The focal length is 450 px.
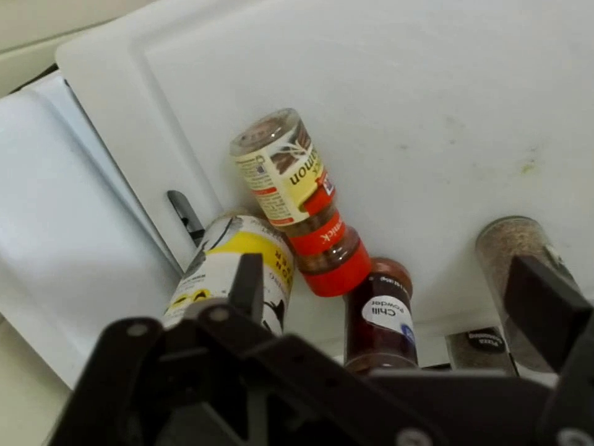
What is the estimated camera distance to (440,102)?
0.255m

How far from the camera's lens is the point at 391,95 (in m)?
0.256

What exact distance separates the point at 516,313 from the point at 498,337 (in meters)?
0.211

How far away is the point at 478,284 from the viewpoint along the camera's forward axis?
316 mm

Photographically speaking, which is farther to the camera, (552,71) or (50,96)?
(50,96)

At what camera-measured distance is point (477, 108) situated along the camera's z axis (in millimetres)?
254

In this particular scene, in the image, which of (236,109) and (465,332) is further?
(465,332)

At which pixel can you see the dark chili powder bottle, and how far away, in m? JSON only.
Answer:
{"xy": [380, 319], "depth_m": 0.263}

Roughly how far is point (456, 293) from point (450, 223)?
60 millimetres

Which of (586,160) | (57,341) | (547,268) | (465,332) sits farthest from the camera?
(465,332)

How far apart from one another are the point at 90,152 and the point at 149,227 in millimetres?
70

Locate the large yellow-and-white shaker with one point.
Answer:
(232, 260)

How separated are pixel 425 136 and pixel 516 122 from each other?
0.163 ft

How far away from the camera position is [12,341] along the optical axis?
31.6 centimetres

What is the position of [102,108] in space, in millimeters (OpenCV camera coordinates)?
(-121, -71, 282)

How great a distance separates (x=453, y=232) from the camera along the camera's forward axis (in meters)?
0.296

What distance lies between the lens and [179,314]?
8.79 inches

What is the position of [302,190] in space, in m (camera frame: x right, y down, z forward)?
(0.003, -0.017, 0.242)

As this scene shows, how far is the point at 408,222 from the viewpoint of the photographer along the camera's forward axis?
0.970 ft
